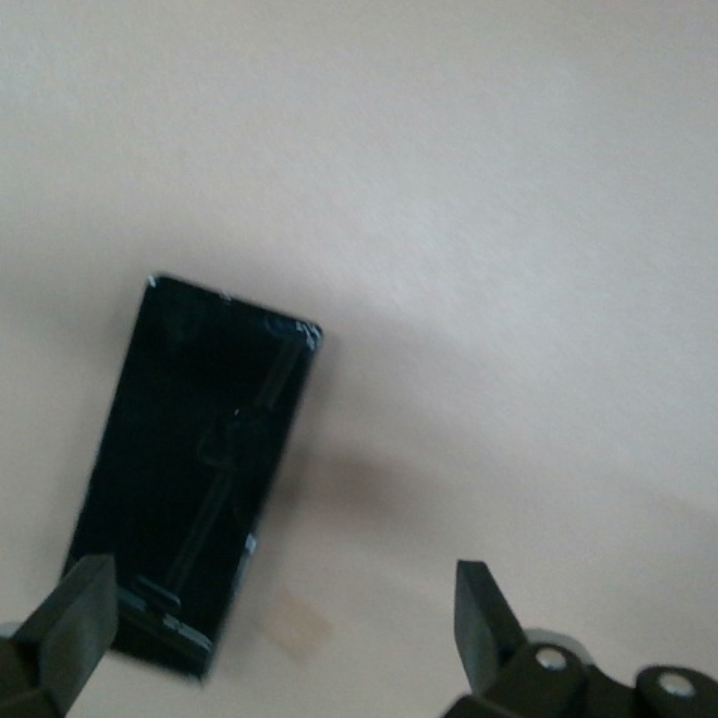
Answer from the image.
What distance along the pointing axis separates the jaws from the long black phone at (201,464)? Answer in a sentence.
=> To be level with the long black phone at (201,464), the gripper must still advance 6.1cm.
